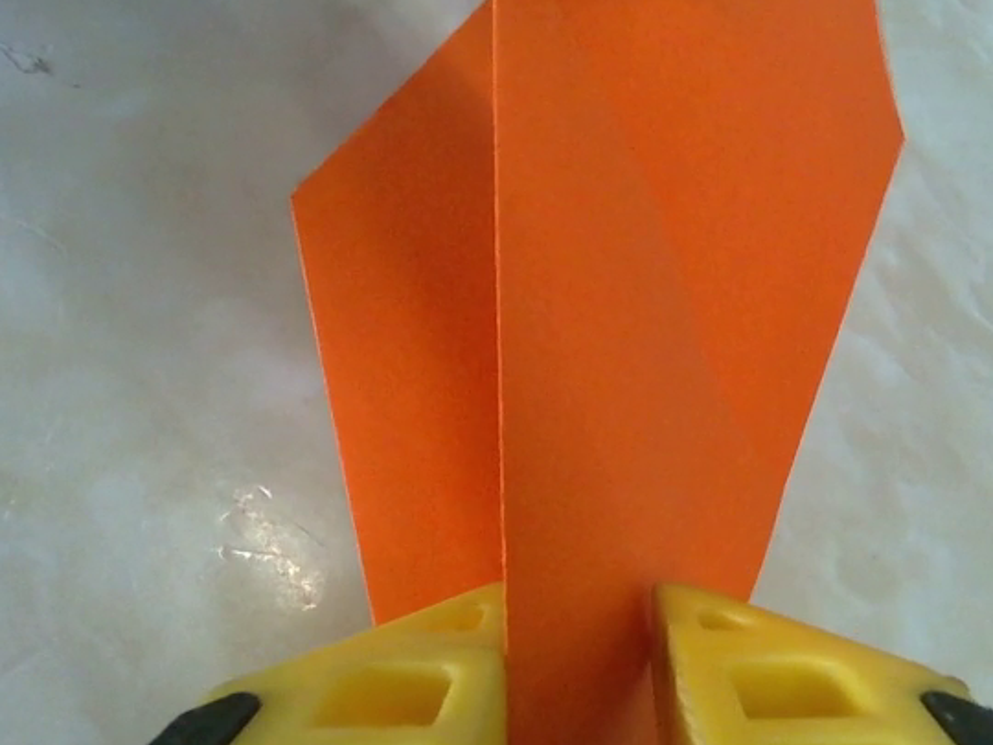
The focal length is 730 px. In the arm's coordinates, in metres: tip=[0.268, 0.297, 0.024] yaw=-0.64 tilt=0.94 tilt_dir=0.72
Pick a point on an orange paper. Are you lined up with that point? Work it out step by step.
Orange paper: pixel (672, 429)
Spot straight below the gripper: (593, 619)
Offset right in the image ≈ 0.006 m
Offset up in the image ≈ 0.021 m
Image right, in the arm's axes = (cos(yaw), sin(yaw)) = (cos(-0.64), sin(-0.64)) = (0.802, -0.597)
Image up, in the arm's axes = (-sin(yaw), cos(yaw)) = (0.597, 0.802)
Move = offset right × image right + offset up × image up = 0.006 × (0.802, -0.597) + 0.021 × (0.597, 0.802) = (0.017, 0.013) m
Target = tip + move = (0.268, 0.297) + (0.017, 0.013) = (0.285, 0.310) m
Distance to move = √(0.017² + 0.013²) = 0.021 m
Lined up (within 0.02 m)? 0.021 ≥ 0.02, so no
